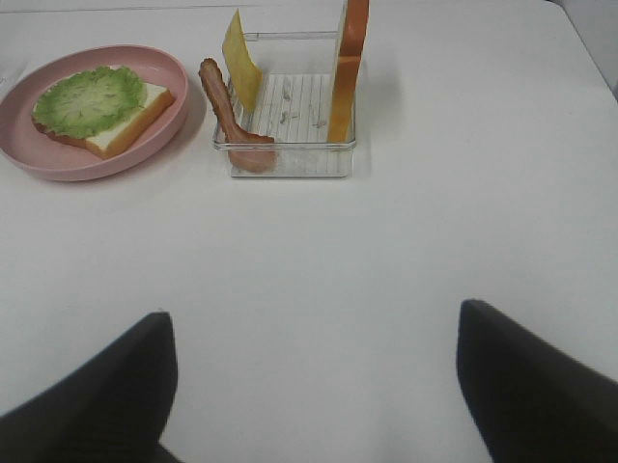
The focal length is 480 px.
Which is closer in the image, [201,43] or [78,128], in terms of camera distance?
[78,128]

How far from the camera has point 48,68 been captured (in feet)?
1.836

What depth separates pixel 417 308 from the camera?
375mm

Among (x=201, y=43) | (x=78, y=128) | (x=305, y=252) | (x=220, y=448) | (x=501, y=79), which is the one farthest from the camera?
(x=201, y=43)

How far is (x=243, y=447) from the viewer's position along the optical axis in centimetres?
31.9

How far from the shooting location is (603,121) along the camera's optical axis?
0.498m

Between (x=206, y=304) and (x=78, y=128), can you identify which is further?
(x=78, y=128)

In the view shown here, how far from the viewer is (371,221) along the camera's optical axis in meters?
0.433

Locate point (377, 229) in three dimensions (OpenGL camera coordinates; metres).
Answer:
(0.059, -0.013, -0.427)

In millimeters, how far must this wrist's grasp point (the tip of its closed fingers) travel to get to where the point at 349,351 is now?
247

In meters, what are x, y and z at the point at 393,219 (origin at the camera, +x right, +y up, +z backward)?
(0.075, -0.005, -0.432)

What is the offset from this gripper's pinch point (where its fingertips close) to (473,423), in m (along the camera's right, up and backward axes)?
(0.107, -0.107, -0.199)

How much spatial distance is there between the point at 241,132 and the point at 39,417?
15.66 inches

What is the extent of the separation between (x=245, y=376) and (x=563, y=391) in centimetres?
29.9

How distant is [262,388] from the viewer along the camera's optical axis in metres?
0.343

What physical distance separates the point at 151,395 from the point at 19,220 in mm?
428

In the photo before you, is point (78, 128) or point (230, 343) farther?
point (78, 128)

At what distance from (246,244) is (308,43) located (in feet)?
0.856

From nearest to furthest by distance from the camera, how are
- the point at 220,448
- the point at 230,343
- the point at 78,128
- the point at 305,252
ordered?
the point at 220,448 < the point at 230,343 < the point at 305,252 < the point at 78,128

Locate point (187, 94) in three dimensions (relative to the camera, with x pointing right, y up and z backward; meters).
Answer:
(-0.131, 0.129, -0.520)

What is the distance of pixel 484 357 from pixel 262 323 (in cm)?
28.5

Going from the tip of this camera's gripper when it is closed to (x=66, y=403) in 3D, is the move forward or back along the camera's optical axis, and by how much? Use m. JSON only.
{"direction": "back", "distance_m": 0.042}

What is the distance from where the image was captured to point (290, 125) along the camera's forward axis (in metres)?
0.521

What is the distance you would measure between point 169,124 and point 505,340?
0.446 metres

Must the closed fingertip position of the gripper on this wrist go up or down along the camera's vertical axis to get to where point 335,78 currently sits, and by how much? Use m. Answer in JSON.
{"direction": "up", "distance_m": 0.151}

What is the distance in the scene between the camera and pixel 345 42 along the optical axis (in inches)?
16.22

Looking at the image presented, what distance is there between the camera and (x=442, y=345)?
1.164ft
